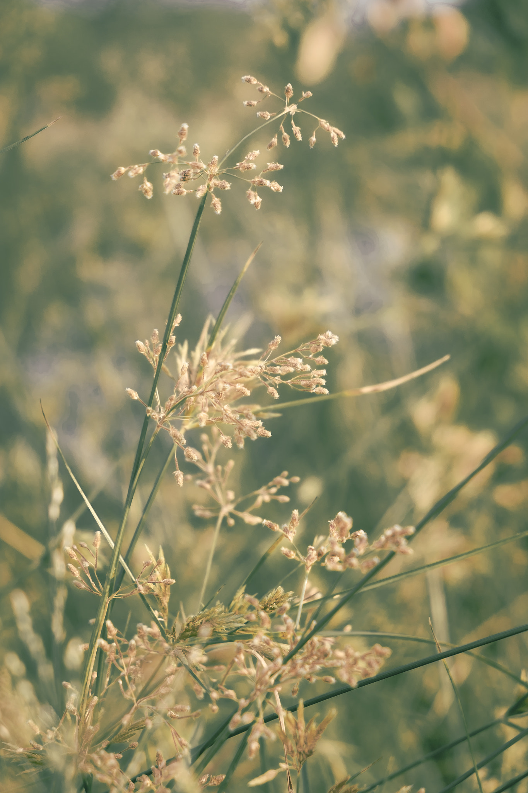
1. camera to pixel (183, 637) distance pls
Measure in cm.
Pixel (183, 637) sits 17 centimeters from the camera.
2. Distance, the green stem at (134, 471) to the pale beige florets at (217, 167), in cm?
Measured in 3D, the distance from the green stem at (134, 471) to the pale beige florets at (217, 167) is 9 centimeters.
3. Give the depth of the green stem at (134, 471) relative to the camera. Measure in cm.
The z-distance from the camera to the green stem at (134, 471) is 17 centimeters.
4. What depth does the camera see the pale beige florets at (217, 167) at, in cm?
Along the camera's viewing axis, the pale beige florets at (217, 167) is 16 centimeters out.
